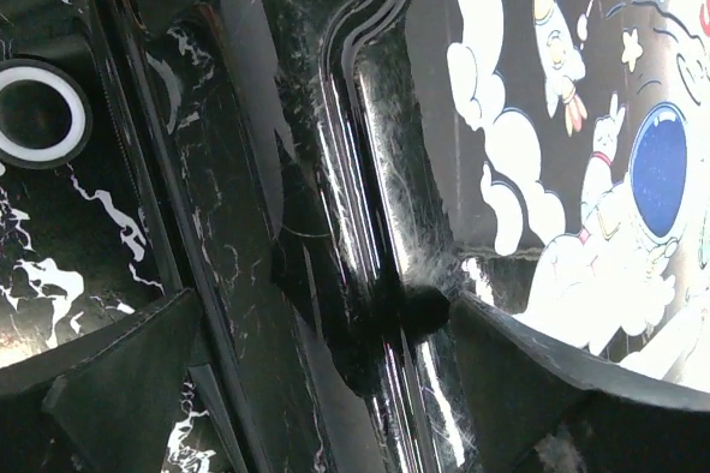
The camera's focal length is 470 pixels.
How far forward until the jaws are level with the black wheel at (28,111)? Answer in a sentence. -> To be level with the black wheel at (28,111), the gripper must still advance 148 mm.
Tell me whether the black wheel at (28,111) is left or right of the end effector. Answer in a sentence. -> Compared with the jaws, the black wheel at (28,111) is off to the left.
